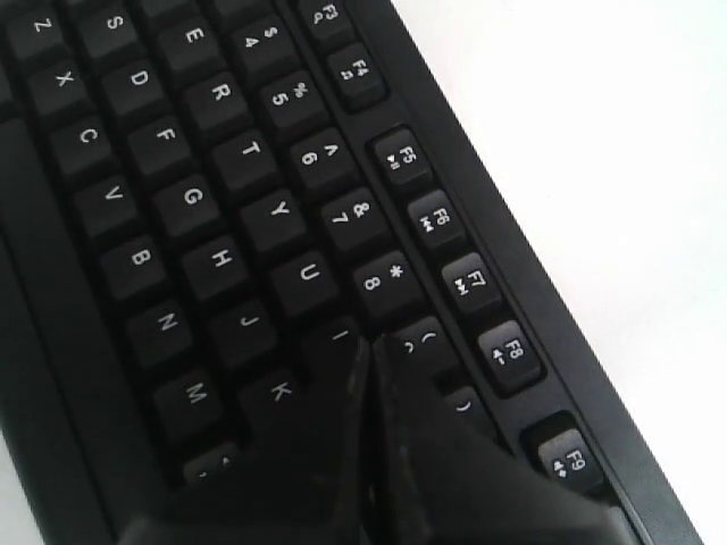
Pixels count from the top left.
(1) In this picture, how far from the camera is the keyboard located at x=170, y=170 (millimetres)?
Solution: 154
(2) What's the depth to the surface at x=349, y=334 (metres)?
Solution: 0.142
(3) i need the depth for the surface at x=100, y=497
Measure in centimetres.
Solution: 13.6
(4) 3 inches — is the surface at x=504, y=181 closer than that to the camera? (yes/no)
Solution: No.
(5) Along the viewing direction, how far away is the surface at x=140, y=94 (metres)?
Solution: 0.158
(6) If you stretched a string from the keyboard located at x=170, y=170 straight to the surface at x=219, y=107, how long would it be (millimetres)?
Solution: 22
